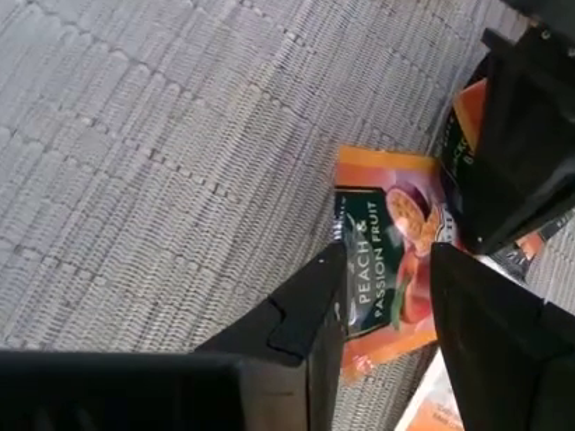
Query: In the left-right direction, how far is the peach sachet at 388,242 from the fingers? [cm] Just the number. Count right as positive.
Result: 0.8
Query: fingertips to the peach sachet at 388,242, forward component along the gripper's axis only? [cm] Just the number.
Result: 3.8
